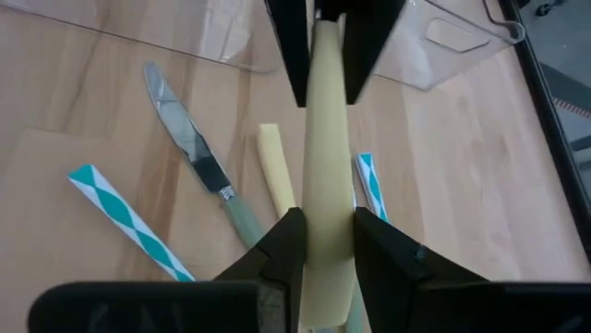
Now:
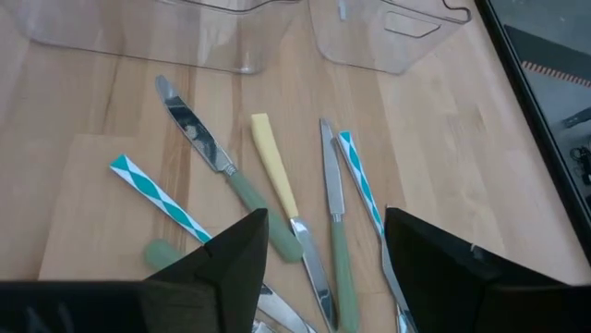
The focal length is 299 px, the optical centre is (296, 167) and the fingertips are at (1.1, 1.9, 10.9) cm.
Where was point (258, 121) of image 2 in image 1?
[266, 133]
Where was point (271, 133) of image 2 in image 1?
[282, 149]
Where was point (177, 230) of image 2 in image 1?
[152, 270]
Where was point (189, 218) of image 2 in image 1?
[169, 255]
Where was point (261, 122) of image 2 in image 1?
[271, 135]
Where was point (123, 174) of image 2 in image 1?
[86, 190]
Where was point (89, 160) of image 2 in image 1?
[43, 167]
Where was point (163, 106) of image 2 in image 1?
[150, 102]
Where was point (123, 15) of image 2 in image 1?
out of view
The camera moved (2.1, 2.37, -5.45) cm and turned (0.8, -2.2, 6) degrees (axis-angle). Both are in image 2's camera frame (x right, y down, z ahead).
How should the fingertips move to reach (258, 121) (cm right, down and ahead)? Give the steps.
In image 1: (266, 133)
Lens distortion: small
Corrected for the turn = (266, 133) rotated by (-0.8, 2.2, -6) degrees = (274, 140)
Parallax in y = 140 - 121 = 19 px
Pixels from centre = 140 - 167 = -27 px
Depth = (focal length * move down - pixels from centre * move ahead) / parallax = (299 * 2.37 - (-27) * (-5.45)) / 19 = (708.63 - 147.15) / 19 = 561.48 / 19 = 29.6 cm
Right of the camera = (x - centre x) * depth / focal length = (258 - 296) * 29.6 / 299 = -3.8 cm
Down from the camera = (y - centre y) * depth / focal length = (121 - 167) * 29.6 / 299 = -4.6 cm
Offset = (right, down, depth) - fingertips = (-3.8, -4.6, 29.6) - (1.1, 1.9, 10.9) = (-4.9, -6.5, 18.7) cm
Between the fingers? no
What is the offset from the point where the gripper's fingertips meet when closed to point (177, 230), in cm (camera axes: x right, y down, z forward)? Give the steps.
In image 1: (152, 270)
Lens distortion: small
Corrected for the turn = (152, 270) rotated by (-0.8, 2.2, -6) degrees = (177, 287)
Parallax in y = 287 - 230 = 57 px
Pixels from centre = 287 - 167 = 120 px
Depth = (focal length * move down - pixels from centre * move ahead) / parallax = (299 * 2.37 - 120 * (-5.45)) / 57 = (708.63 - (-654)) / 57 = 1362.63 / 57 = 23.9 cm
Right of the camera = (x - centre x) * depth / focal length = (177 - 296) * 23.9 / 299 = -9.5 cm
Down from the camera = (y - centre y) * depth / focal length = (230 - 167) * 23.9 / 299 = 5.0 cm
Offset = (right, down, depth) - fingertips = (-9.5, 5.0, 23.9) - (1.1, 1.9, 10.9) = (-10.6, 3.1, 13.0) cm
Between the fingers? no
